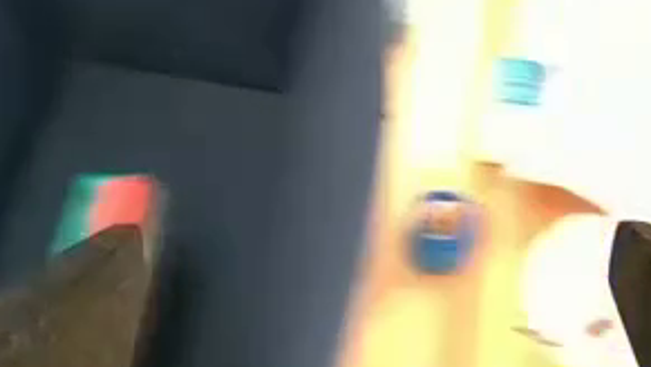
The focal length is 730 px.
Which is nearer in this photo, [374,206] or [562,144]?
[374,206]

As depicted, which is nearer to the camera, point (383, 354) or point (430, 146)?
point (383, 354)

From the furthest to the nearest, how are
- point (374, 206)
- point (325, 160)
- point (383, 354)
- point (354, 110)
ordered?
point (383, 354) → point (325, 160) → point (354, 110) → point (374, 206)

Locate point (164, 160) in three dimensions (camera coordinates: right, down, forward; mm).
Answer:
(-127, -19, 571)

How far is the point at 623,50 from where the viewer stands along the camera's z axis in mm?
632

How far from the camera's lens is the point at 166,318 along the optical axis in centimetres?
51.0

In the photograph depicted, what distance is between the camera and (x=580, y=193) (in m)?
0.564

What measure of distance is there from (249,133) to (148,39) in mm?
109

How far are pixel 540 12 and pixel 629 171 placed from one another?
0.564ft

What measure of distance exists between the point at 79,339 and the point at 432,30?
1.957 feet

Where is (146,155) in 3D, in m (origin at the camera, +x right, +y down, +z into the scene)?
(-0.142, -0.023, 0.573)

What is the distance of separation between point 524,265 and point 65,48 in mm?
400

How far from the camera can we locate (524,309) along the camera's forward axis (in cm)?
52.1

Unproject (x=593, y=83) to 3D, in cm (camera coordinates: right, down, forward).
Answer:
(22.9, -8.6, 61.6)

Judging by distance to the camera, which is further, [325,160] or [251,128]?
[251,128]

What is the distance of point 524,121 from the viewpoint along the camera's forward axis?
0.598m

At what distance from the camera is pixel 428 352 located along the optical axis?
0.512 m

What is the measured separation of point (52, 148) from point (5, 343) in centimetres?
53.9

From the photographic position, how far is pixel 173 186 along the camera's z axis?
0.562m

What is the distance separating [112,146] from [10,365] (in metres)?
0.528

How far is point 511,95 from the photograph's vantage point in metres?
0.588

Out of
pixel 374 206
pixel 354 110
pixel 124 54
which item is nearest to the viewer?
pixel 374 206

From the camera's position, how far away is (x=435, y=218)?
504 millimetres
